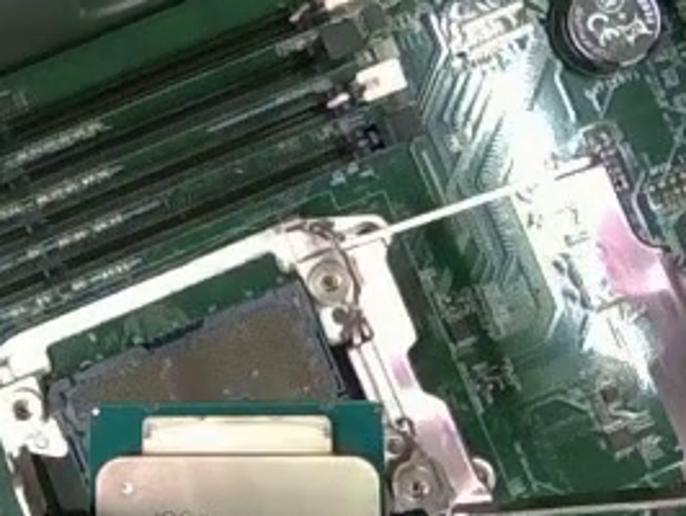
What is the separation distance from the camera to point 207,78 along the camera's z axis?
218mm

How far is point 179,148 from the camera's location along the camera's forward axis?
21.7 centimetres

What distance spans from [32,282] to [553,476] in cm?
11.9

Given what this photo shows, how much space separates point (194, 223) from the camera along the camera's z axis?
217mm

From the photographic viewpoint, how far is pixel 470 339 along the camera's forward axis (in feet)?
0.75

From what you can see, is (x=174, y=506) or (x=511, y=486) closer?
(x=174, y=506)

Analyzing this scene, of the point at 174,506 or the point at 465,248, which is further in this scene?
the point at 465,248

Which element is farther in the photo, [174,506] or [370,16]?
[370,16]

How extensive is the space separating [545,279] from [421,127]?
4.7 cm

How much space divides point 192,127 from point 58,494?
0.08m

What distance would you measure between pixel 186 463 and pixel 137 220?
0.08 metres

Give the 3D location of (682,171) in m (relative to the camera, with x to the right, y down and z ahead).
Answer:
(0.073, -0.019, 0.235)

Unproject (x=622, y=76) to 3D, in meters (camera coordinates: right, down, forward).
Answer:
(0.061, -0.040, 0.233)

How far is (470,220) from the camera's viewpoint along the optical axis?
0.23 metres

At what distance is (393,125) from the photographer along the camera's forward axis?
20.7cm

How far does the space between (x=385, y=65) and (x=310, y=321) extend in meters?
0.06

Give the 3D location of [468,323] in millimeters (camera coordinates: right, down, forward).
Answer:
(26, 14, 229)

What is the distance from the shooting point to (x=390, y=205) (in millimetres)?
226

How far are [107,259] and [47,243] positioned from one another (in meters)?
0.01

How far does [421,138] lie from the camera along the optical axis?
8.91 inches

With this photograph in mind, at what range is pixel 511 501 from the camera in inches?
9.06
